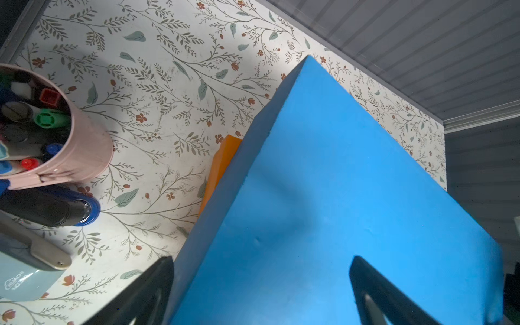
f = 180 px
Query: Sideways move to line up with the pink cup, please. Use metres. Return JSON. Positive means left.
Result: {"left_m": 0.195}
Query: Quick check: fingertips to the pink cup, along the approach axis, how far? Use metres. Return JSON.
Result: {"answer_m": 0.121}
